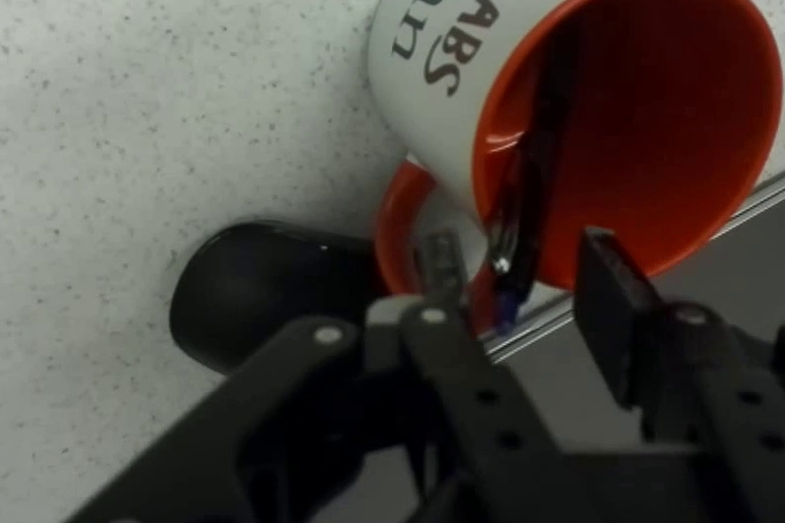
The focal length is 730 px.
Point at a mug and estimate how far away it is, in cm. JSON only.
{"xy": [678, 90], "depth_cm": 20.5}
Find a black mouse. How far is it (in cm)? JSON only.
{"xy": [271, 274], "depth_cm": 25.0}
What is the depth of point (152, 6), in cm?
22.6
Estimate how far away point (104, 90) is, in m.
0.232
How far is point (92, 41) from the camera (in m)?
0.225
